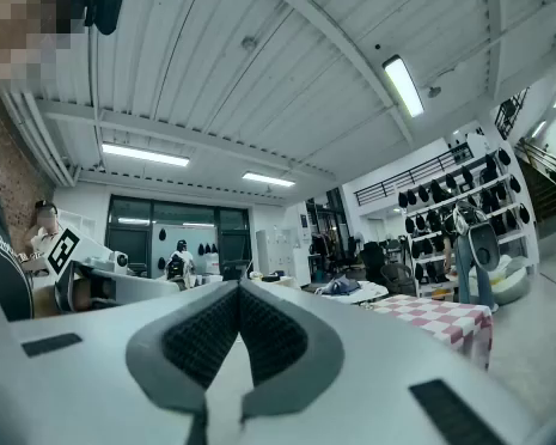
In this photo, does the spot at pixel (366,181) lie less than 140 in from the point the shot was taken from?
No.

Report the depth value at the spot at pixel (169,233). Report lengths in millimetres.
3476 mm.

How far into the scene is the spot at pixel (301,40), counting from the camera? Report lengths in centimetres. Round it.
115 cm.

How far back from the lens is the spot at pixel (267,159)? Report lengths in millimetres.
2873 mm.

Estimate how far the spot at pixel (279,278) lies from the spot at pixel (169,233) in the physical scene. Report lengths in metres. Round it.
2.49 m.

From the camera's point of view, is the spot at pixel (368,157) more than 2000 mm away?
Yes.

